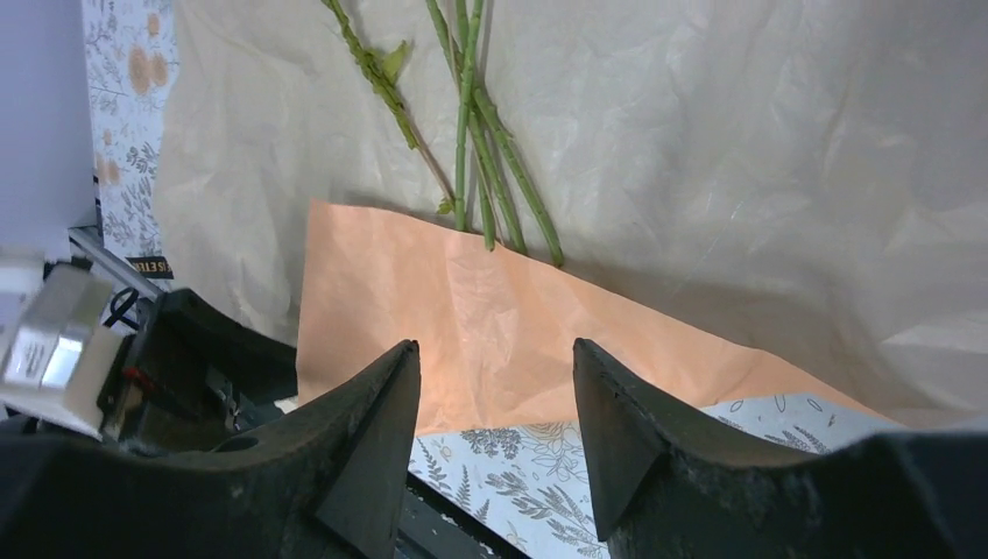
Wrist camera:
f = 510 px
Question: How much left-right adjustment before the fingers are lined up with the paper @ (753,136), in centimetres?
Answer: 10.8cm to the right

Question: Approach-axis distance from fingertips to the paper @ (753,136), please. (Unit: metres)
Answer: Roughly 0.102m

